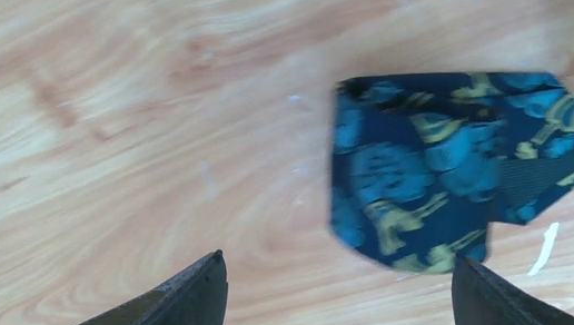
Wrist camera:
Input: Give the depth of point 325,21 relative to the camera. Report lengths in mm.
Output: ~249 millimeters.
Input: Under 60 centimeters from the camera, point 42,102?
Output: Yes.
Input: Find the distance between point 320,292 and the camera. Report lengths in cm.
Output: ~28.6 centimeters.
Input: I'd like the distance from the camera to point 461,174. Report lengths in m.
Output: ~0.178 meters.
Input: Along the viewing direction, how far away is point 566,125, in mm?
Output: ~219 millimeters.
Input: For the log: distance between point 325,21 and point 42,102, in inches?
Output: ~6.6 inches.
